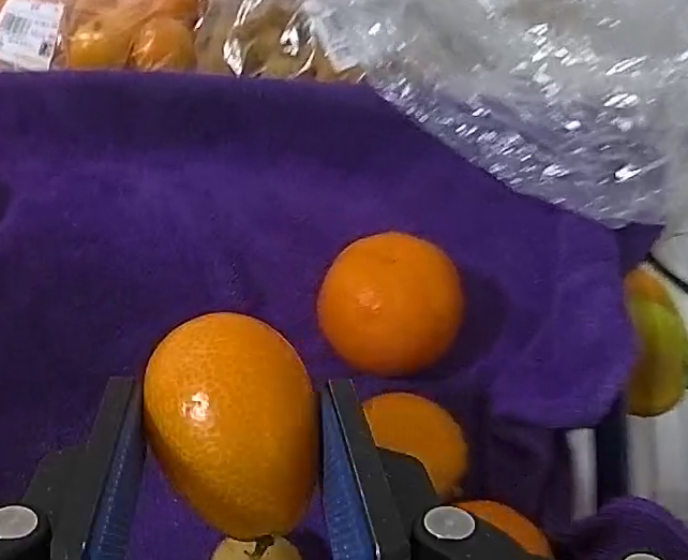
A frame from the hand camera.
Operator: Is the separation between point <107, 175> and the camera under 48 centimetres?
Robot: Yes.
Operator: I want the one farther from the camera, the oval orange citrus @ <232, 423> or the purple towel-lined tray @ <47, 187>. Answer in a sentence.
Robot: Of the oval orange citrus @ <232, 423> and the purple towel-lined tray @ <47, 187>, the one sitting further away is the purple towel-lined tray.
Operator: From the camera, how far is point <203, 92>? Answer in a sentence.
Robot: In camera coordinates, point <203, 92> has a depth of 25.1 centimetres.
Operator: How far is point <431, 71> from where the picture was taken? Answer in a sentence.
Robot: Point <431, 71> lies at roughly 24.2 centimetres from the camera.
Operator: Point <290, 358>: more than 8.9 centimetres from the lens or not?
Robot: Yes.
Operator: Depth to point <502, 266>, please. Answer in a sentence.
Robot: Point <502, 266> lies at roughly 22.9 centimetres from the camera.
